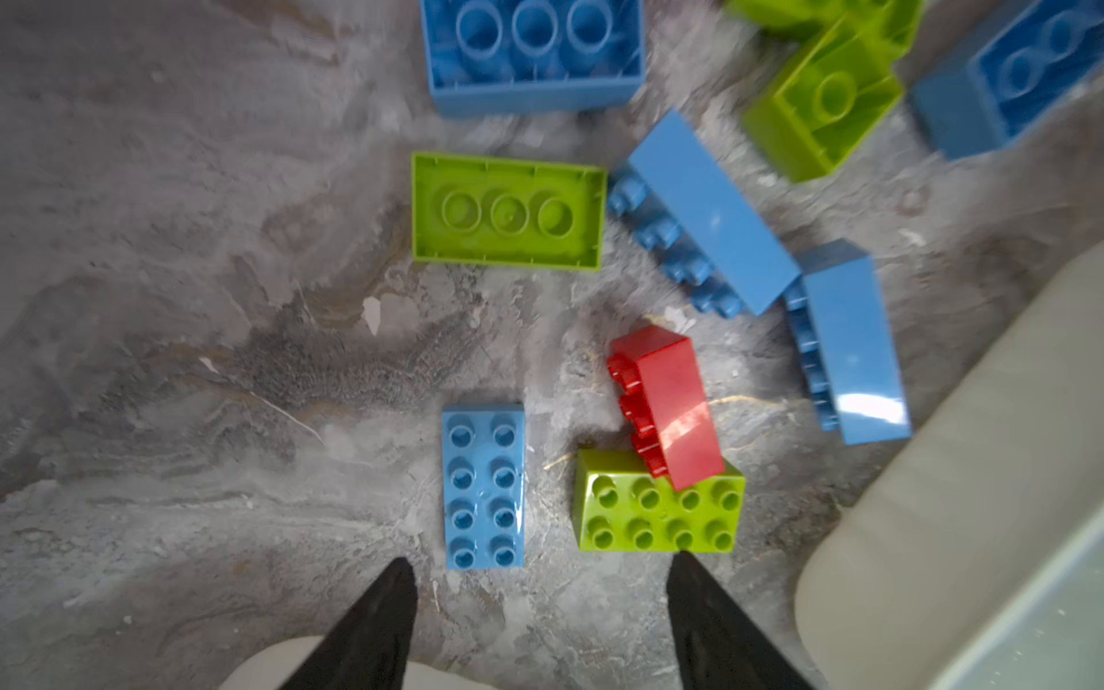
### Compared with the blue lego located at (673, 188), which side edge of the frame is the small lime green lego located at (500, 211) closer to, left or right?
left

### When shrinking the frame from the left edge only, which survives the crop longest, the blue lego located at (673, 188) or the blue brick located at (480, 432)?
the blue lego

